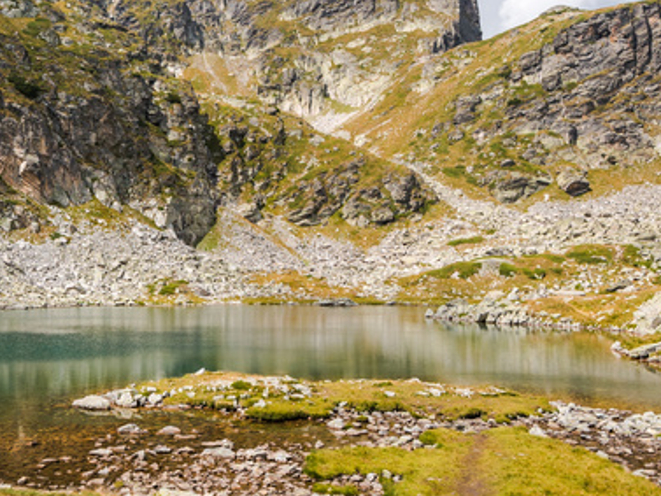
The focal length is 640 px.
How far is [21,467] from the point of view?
1231 inches

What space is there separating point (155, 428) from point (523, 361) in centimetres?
4768

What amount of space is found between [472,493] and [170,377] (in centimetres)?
3071

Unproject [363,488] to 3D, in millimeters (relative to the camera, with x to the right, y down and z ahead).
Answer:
(980, 11526, 31428)

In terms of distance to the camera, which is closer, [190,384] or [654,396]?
[190,384]

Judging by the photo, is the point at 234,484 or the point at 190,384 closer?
the point at 234,484

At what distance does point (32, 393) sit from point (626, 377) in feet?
176

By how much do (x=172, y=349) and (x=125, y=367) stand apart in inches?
522

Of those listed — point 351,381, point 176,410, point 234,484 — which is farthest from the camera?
point 351,381

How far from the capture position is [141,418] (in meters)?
42.3

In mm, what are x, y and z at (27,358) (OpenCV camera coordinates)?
(-32127, 11765, 61264)

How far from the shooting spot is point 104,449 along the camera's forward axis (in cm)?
3510

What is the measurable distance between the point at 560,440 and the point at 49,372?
4111 cm

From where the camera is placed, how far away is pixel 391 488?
1227 inches

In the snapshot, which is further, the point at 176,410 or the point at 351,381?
the point at 351,381

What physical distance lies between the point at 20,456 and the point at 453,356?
55.2 meters

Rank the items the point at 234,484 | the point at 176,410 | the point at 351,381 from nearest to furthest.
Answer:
the point at 234,484 → the point at 176,410 → the point at 351,381

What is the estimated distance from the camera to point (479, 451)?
3662 centimetres

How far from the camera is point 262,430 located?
1606 inches

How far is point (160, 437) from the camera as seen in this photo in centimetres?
3821

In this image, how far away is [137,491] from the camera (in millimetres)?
29550

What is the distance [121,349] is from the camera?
70.7 metres

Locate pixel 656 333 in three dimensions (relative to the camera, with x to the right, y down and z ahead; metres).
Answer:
(38.02, 10.92, 89.85)
